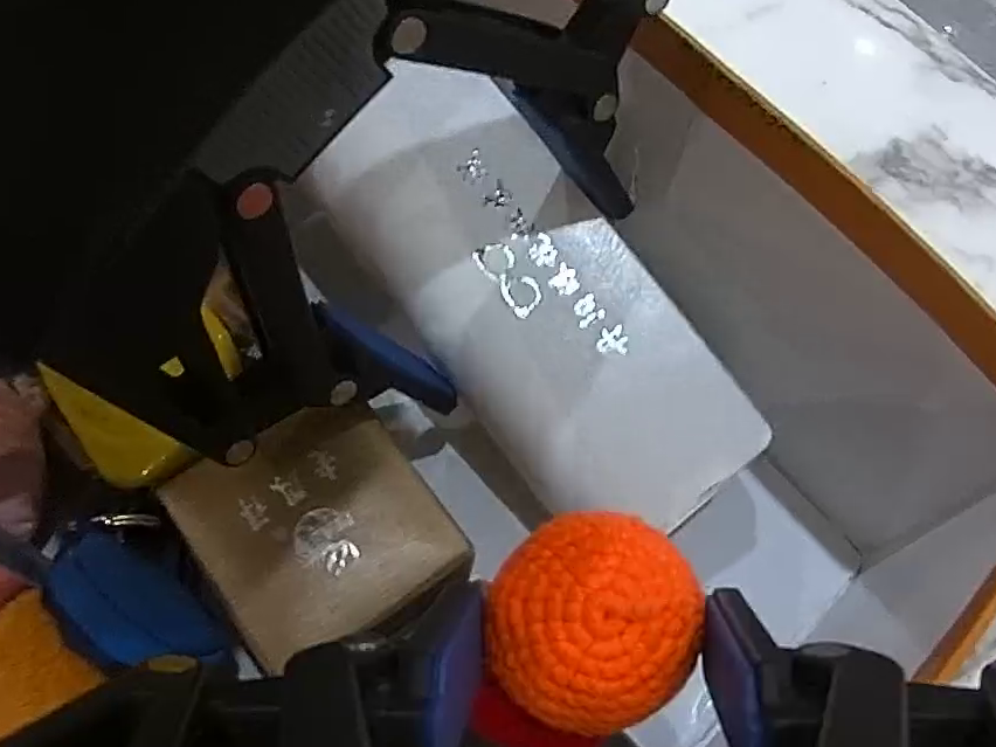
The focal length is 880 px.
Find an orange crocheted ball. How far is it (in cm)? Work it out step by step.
Location: (595, 607)
Endpoints: (515, 701), (671, 545)
Size in the image = √((671 − 515)² + (701 − 545)²) = 221 px
Real size ≈ 3.4 cm
Distance from the camera = focal length × real size ÷ size in the image = 880 × 3.4 ÷ 221 = 13.5 cm
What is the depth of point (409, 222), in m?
0.218
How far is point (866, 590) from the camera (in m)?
0.229
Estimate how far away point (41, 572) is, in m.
0.182
